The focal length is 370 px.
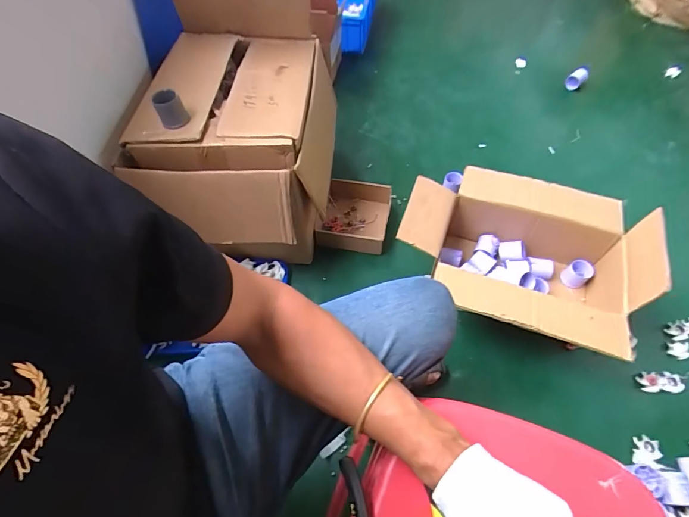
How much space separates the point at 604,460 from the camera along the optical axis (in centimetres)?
36.8

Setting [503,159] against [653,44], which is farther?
[653,44]

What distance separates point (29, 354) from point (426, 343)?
330 mm

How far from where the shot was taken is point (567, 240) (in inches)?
34.86

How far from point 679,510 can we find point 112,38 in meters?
1.66

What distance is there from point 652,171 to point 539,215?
54.5cm

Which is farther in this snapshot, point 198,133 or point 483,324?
point 483,324

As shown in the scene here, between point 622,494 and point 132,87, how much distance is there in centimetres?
132.9

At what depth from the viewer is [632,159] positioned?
44.81 inches

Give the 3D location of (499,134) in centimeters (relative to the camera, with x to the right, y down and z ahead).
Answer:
(49.9, -39.8, 119.9)

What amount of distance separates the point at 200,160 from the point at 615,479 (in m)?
0.76

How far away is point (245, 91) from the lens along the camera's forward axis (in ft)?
2.60

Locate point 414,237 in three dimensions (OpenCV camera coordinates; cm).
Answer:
(15.8, -4.6, 83.7)

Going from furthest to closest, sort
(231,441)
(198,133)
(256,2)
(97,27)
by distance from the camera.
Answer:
(97,27)
(256,2)
(198,133)
(231,441)

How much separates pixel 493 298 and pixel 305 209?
448mm

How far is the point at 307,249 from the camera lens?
3.187 feet

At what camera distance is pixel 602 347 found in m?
0.67

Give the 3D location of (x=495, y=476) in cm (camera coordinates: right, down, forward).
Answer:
(12.1, 17.4, 29.8)

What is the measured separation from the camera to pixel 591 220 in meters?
0.83

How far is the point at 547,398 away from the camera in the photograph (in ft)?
2.67

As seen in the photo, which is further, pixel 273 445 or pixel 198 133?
pixel 198 133

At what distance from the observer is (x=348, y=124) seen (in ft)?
4.69

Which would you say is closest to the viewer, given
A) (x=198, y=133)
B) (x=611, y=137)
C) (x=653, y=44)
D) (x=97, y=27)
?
(x=198, y=133)
